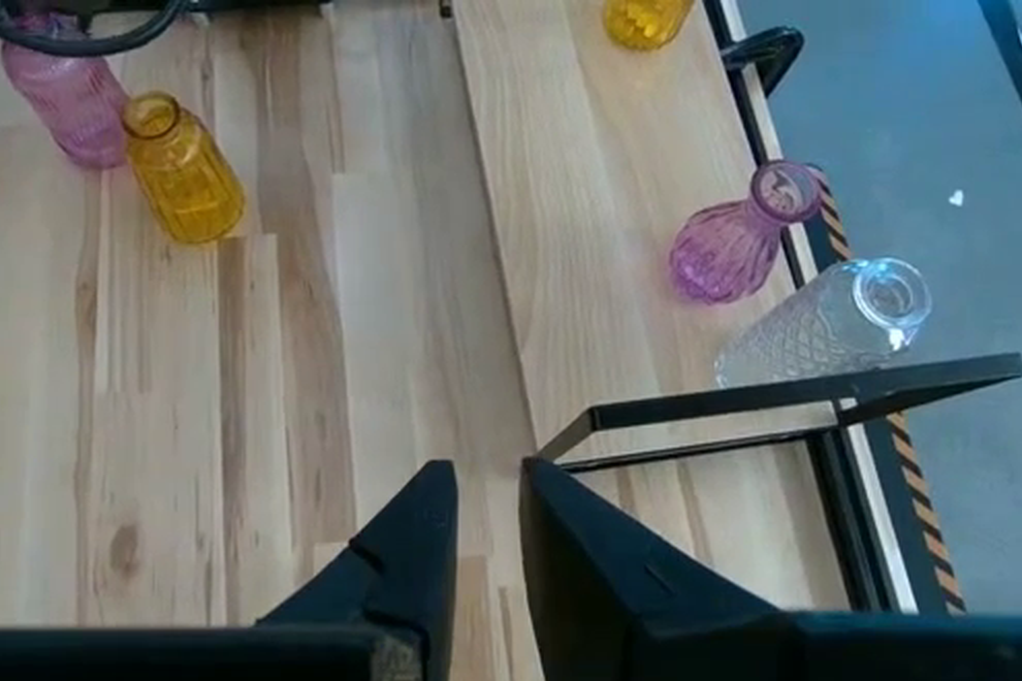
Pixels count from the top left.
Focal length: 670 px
Jaw opening for the small amber vase seen at (x=180, y=168)? Answer in millimetres. Roughly is fine. Number only. Answer: 56
Tell me how long the small amber vase seen at (x=180, y=168) is, end to end. Answer in millimetres. Roughly is fine. Number only. Answer: 111
Please report the distance between the lens and the small amber vase seen at (x=180, y=168). Answer in millimetres. Roughly is fine. Number only. Answer: 429
